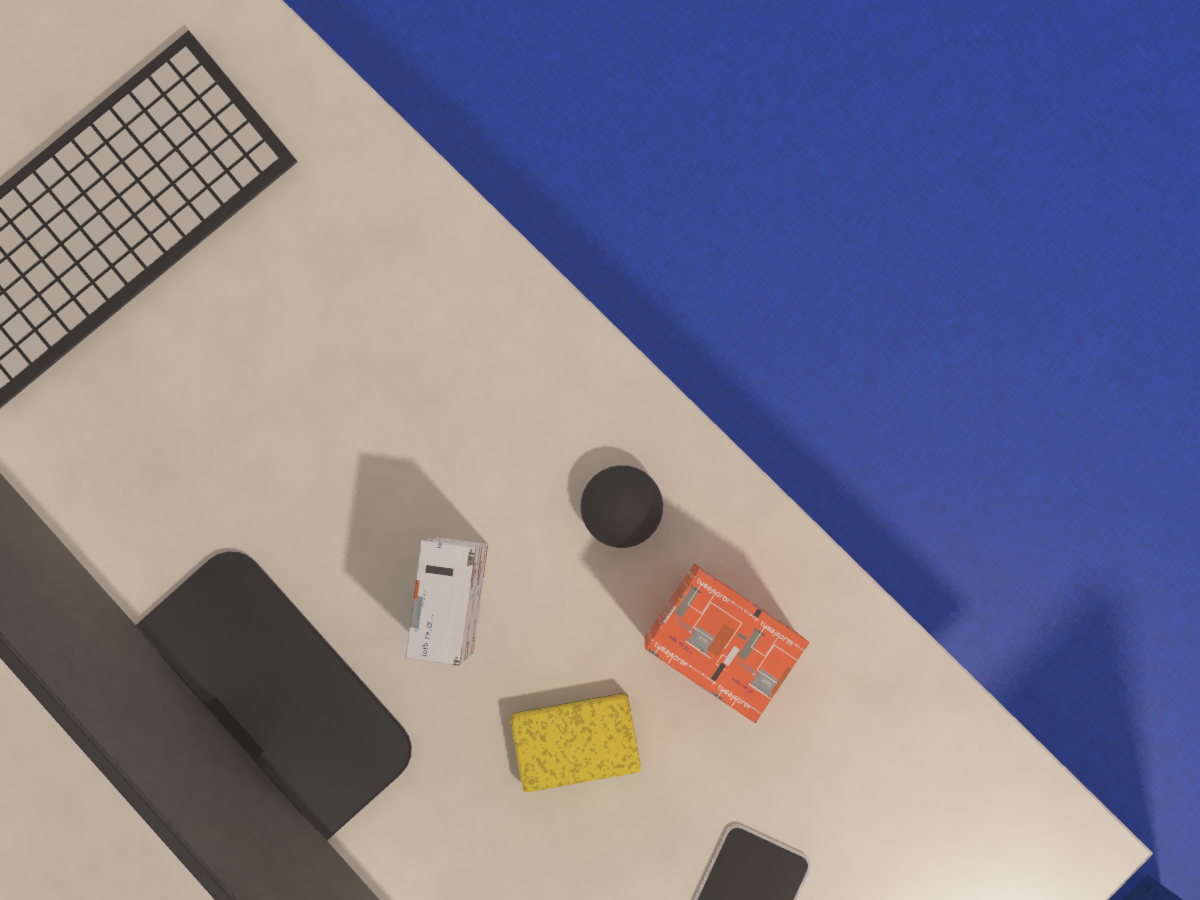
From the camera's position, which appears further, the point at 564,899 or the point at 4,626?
the point at 564,899

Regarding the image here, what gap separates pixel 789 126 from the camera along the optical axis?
2728 mm

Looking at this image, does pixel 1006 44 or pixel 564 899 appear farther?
pixel 1006 44

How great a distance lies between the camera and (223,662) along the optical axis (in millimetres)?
2037

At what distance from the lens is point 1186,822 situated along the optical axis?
2.707 meters

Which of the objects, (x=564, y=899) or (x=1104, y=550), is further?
(x=1104, y=550)

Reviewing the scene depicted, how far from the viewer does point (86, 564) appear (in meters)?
2.050

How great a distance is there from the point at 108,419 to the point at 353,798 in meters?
0.346

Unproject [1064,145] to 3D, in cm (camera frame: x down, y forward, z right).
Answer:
(-31.0, 272.4, 47.3)

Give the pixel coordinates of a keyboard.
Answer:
[123,203]

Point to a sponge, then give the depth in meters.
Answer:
[575, 742], 2.006 meters

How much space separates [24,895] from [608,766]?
460 mm

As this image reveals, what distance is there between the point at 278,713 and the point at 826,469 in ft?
2.798

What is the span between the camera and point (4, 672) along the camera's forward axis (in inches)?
80.67

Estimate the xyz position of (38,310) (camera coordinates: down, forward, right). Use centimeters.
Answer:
(-10.6, 203.8, -42.8)

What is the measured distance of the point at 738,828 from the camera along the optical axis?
2031 millimetres

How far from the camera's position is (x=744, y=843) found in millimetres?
2030

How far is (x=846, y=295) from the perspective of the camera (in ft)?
8.936

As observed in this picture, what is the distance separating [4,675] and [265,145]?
1.485 ft
